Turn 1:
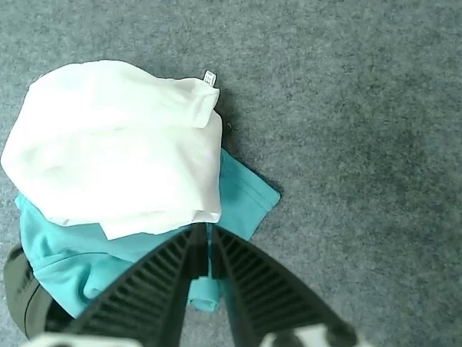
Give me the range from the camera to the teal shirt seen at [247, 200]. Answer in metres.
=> 0.273 metres
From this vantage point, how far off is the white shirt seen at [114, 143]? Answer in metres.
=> 0.226 metres
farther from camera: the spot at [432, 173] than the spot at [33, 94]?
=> yes
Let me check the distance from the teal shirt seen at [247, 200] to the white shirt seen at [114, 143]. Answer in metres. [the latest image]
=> 0.109 metres
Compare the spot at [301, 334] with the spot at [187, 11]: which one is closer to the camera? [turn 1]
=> the spot at [301, 334]
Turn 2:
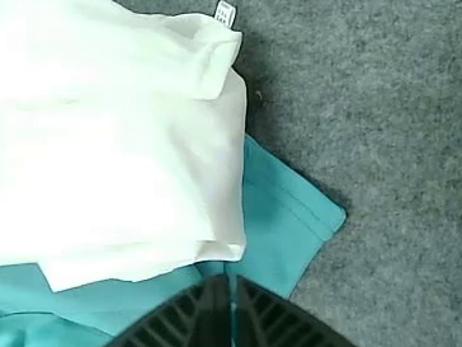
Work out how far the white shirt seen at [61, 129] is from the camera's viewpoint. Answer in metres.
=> 0.223 metres
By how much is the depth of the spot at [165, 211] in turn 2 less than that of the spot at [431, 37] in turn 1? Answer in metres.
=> 0.062 metres
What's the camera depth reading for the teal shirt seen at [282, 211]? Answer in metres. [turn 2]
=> 0.265 metres
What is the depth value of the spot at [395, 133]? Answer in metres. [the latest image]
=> 0.269 metres
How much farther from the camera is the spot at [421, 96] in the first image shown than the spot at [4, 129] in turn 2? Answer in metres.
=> 0.048 metres
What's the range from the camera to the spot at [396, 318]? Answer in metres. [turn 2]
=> 0.269 metres
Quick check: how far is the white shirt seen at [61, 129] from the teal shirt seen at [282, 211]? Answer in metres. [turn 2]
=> 0.103 metres
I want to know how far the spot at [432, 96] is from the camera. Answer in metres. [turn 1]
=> 0.273 metres
